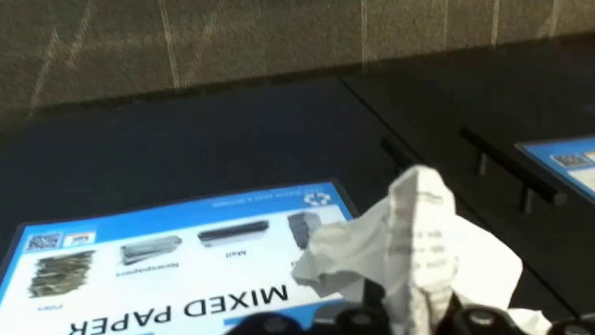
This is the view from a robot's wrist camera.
In the real scene, the spot at 500,327 and the crumpled white paper tissue at 415,250 are separated by 2.7 cm, point to point.
In terms of distance to the camera, between the crumpled white paper tissue at 415,250 and the spot at 548,64 the larger belongs to the spot at 548,64.
The estimated distance from the spot at 19,106 to the spot at 289,130 is 47.0 cm.
As the crow flies, the spot at 198,94 to the spot at 426,58 is 37.8 cm.
Comparing how far the spot at 19,106 and the spot at 500,327 are from the camera, the farther is the spot at 19,106.
How much farther the spot at 426,58 is than the spot at 289,130 from the camera: 27.8 cm.
The camera depth at the spot at 322,74 is 97.3 cm.
